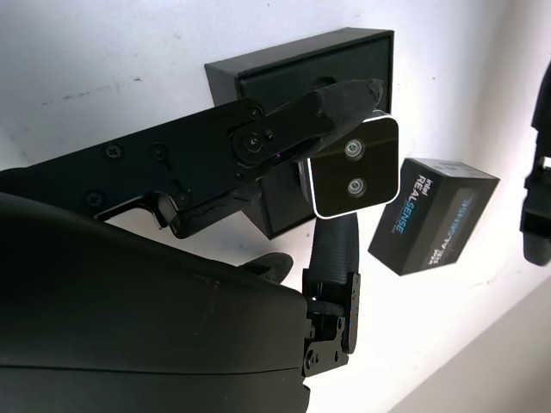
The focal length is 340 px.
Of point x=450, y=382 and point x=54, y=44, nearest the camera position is point x=54, y=44.
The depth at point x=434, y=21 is 9 inches.
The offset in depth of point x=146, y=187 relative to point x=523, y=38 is -8 inches.
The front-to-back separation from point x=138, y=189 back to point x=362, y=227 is 9 inches.
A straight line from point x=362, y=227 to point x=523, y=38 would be 8 inches long.
